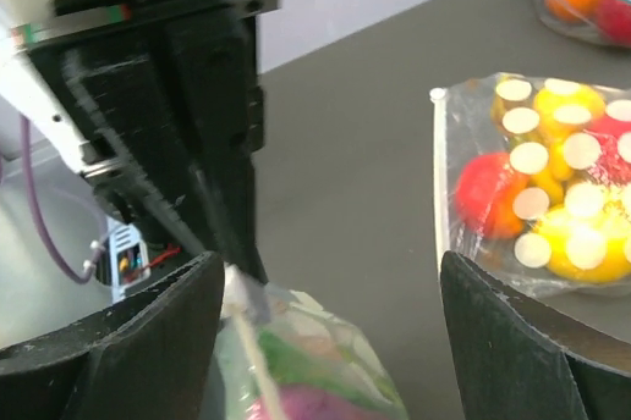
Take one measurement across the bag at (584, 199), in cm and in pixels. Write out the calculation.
Physical size ≈ 18.2 cm
Endpoints: (581, 84), (588, 291)
Size in pixels = sqrt((588 - 581)^2 + (291 - 84)^2) = 207 px
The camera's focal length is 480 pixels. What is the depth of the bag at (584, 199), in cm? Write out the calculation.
Depth = focal length * physical size / size in pixels = 480 * 18.2 / 207 = 42.2 cm
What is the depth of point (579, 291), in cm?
40.6
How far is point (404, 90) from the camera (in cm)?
63.7
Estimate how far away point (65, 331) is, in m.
0.086
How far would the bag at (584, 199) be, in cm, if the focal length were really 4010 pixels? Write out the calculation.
Depth = focal length * physical size / size in pixels = 4010 * 18.2 / 207 = 352.6 cm
